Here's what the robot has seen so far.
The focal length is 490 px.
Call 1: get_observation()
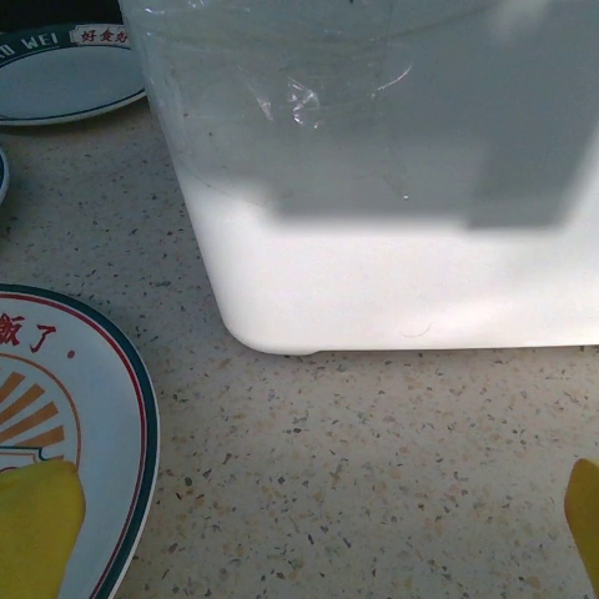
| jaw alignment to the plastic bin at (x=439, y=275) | right: 4.0 cm / up: 0.7 cm |
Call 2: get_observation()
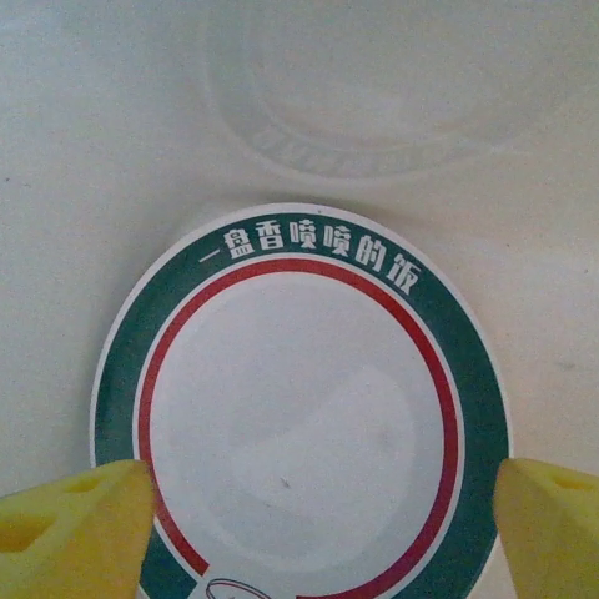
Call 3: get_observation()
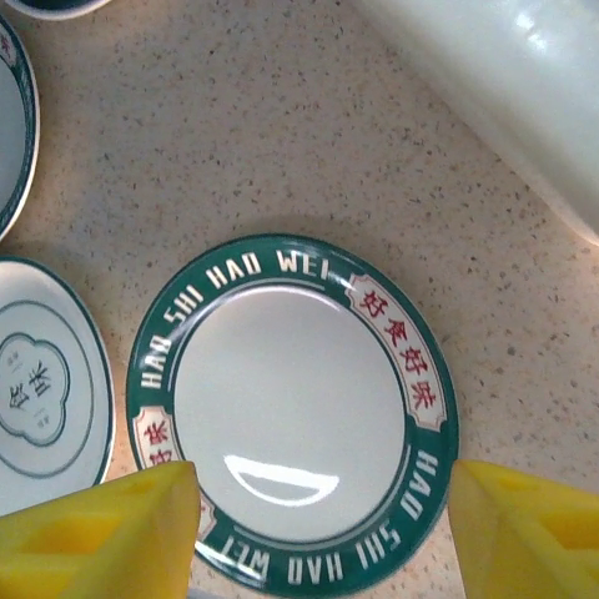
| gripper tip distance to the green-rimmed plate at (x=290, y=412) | 16.4 cm |
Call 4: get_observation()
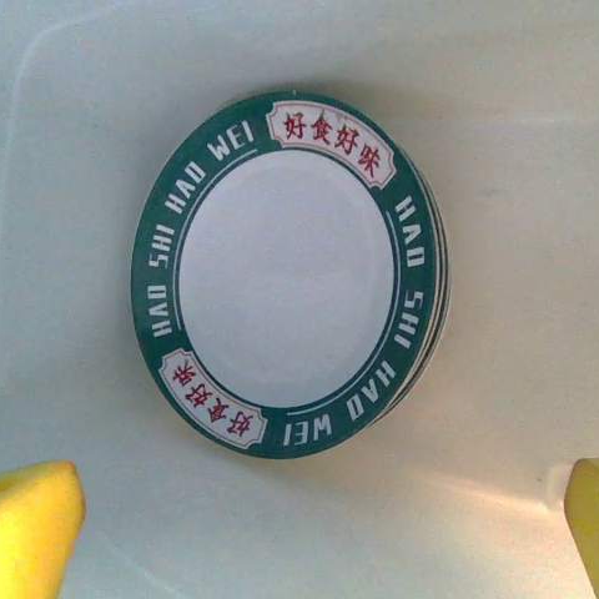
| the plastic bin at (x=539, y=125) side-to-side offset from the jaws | right: 10.7 cm |
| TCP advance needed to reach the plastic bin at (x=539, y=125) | 18.3 cm |
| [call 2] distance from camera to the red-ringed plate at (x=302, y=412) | 21.0 cm |
